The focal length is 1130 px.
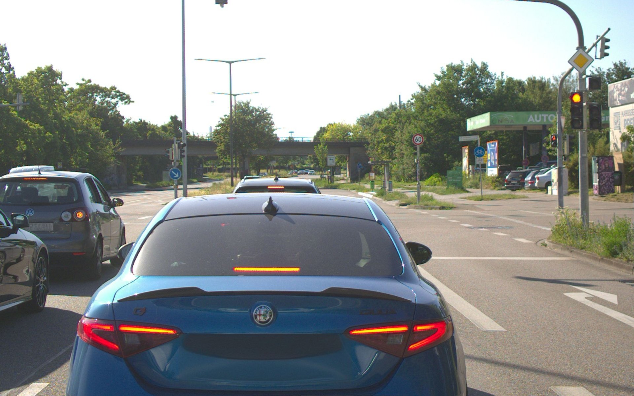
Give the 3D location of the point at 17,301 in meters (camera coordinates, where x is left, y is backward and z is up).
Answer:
(3.09, -11.77, -1.11)

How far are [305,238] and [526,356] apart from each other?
496 centimetres

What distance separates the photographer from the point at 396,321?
462 centimetres

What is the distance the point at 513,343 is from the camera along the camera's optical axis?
10.5 meters

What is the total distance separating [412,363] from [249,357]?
68 centimetres

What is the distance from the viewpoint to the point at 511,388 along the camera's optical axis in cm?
823

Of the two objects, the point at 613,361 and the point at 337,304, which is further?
the point at 613,361

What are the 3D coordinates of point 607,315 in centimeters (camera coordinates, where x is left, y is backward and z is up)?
(-331, -1282, -137)

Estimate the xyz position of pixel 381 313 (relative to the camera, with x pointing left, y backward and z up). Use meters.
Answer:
(-0.27, -4.59, -0.48)

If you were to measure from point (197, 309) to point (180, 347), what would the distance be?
6.5 inches

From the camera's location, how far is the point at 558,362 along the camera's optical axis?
30.7 feet

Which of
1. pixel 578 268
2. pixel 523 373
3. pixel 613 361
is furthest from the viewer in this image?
pixel 578 268

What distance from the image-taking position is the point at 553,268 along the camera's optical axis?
19308 mm

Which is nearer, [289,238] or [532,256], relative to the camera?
[289,238]

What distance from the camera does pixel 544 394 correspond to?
8074mm

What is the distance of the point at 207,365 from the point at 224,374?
79 millimetres

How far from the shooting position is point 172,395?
4594 mm

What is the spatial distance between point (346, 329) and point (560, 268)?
50.1ft

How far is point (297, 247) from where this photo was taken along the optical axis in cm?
474

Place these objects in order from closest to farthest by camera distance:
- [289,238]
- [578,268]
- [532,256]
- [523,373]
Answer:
1. [289,238]
2. [523,373]
3. [578,268]
4. [532,256]

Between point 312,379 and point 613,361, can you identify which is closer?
point 312,379

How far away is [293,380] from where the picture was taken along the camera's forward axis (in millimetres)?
4566

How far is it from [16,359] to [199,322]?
17.0 feet
